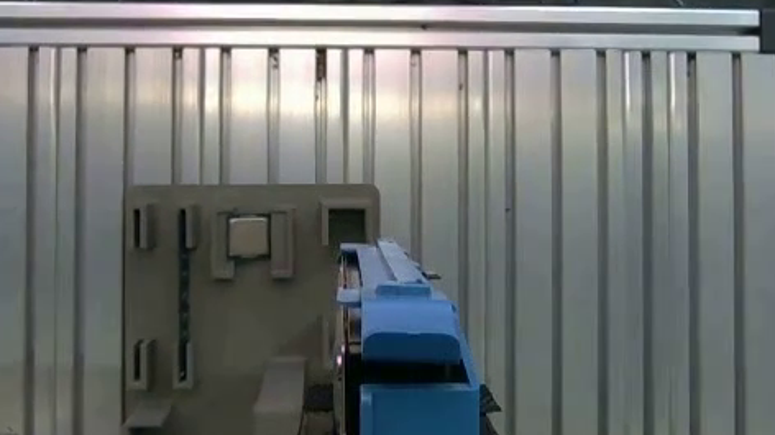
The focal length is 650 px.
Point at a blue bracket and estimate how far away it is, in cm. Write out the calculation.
Pixel: (417, 411)
Edges: (362, 395), (478, 385)
Span in pixels = sqrt((478 - 362)^2 + (395 - 385)^2) = 116 px
Physical span: about 2.1 cm
Distance = focal length * physical span / span in pixels = 650 * 2.1 / 116 = 11.8 cm
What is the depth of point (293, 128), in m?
0.547
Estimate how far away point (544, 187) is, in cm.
55.3
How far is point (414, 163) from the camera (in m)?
0.551
